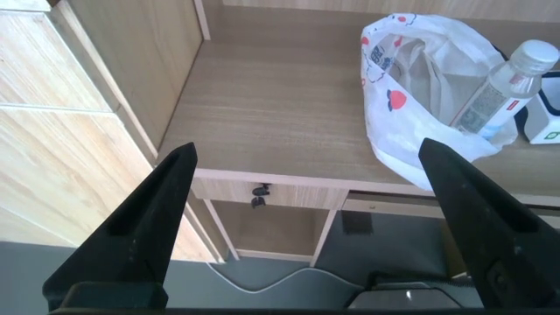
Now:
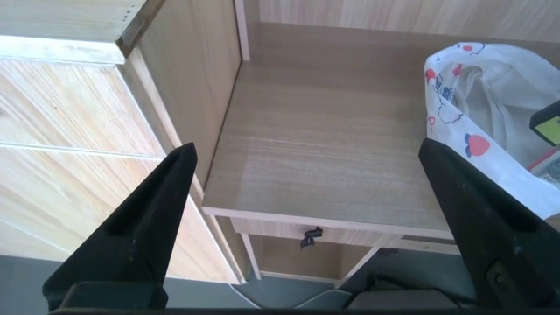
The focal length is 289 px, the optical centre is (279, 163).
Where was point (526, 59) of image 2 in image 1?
[456, 29]
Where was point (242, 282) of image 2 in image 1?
[220, 261]
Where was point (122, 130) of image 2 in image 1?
[67, 83]
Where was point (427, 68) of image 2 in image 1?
[362, 37]
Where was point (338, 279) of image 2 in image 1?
[311, 255]
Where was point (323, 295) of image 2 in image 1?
[299, 272]
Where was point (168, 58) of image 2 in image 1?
[104, 17]
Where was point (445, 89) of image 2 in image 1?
[386, 59]
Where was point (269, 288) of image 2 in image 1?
[248, 268]
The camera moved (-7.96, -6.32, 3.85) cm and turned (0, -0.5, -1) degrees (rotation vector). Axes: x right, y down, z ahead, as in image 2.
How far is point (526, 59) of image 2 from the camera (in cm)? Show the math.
In image 1: (456, 29)
Lens distortion: small
Without the rotation = (456, 29) rotated by (0, 0.5, 1) degrees = (462, 31)
Disparity in x = 462 - 526 = -64 px
Pixels from centre = 462 - 279 = 183 px
Depth = (focal length · move right - pixels from centre · move ahead) / disparity = (289 · (-7.96) - 183 · 3.85) / (-64) = (-2300.44 - 704.55) / (-64) = -3004.99 / (-64) = 47.0 cm
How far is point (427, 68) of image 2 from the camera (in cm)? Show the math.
In image 1: (362, 37)
Lens distortion: small
Without the rotation = (362, 37) rotated by (0, 0.5, 1) degrees = (367, 38)
Disparity in x = 367 - 427 = -60 px
Pixels from centre = 367 - 279 = 88 px
Depth = (focal length · move right - pixels from centre · move ahead) / disparity = (289 · (-7.96) - 88 · 3.85) / (-60) = (-2300.44 - 338.8) / (-60) = -2639.24 / (-60) = 44.0 cm
